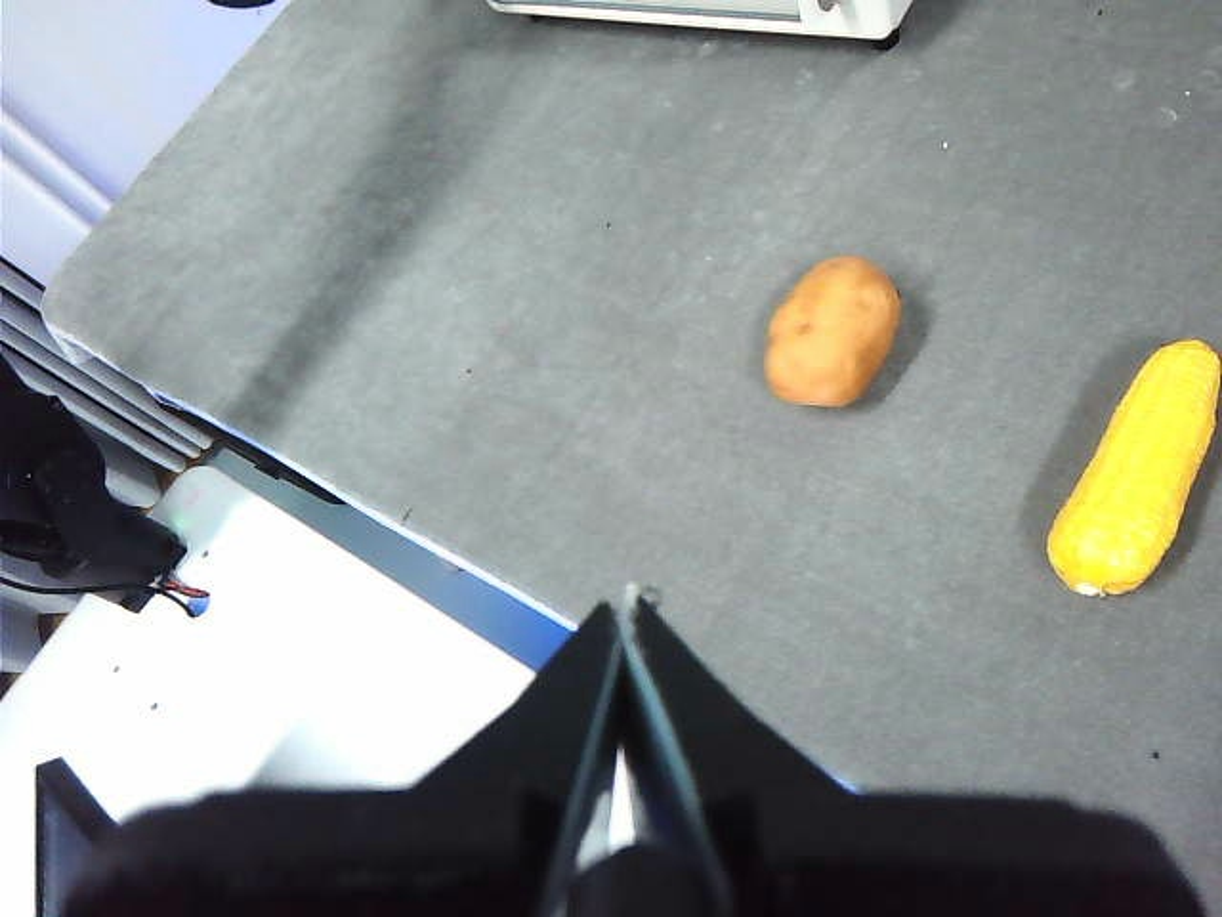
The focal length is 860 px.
the potato @ (833, 325) width across ... 6 cm.
the potato @ (833, 325) depth (from camera) ... 44 cm.
